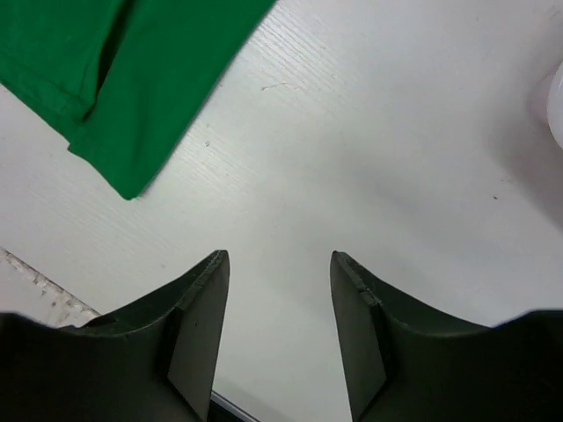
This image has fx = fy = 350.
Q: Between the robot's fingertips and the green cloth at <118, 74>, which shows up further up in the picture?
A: The green cloth at <118, 74>.
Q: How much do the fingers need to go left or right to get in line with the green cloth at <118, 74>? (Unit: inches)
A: Left 5.4 in.
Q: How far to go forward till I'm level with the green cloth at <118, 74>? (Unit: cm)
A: 19.6 cm.
